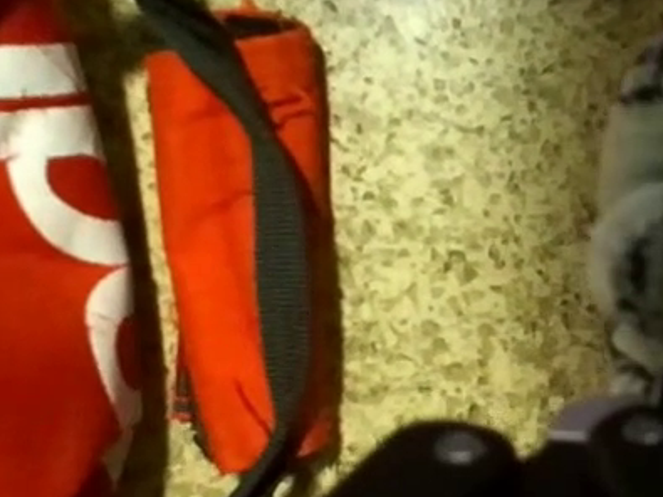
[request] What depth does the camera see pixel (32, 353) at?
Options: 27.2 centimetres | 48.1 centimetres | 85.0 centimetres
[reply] 27.2 centimetres
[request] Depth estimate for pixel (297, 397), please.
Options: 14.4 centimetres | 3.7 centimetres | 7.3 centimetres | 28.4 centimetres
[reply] 28.4 centimetres
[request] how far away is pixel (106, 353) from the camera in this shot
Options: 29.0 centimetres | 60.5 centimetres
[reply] 29.0 centimetres
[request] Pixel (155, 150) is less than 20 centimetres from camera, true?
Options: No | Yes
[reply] No
